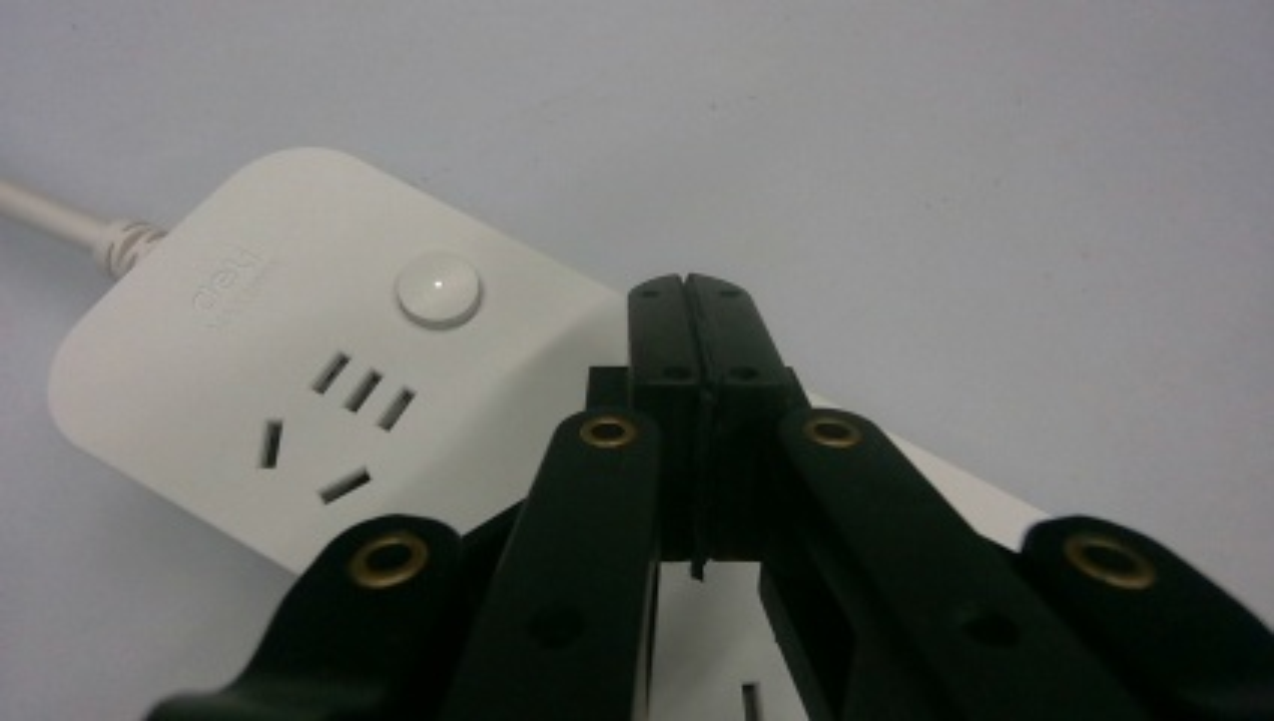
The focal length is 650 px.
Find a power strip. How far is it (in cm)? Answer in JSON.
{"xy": [193, 362], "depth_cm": 10.6}
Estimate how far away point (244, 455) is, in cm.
10.2
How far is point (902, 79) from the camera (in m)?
0.21
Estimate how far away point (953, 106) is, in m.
0.20
